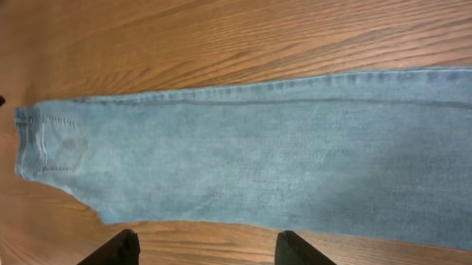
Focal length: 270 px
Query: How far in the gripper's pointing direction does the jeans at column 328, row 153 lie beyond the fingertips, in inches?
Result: 8.8 inches ahead.
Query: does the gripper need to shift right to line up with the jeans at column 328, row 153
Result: yes
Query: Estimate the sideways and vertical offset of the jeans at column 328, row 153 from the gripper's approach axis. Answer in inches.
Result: Move the gripper 5.9 inches right and 2.8 inches down.
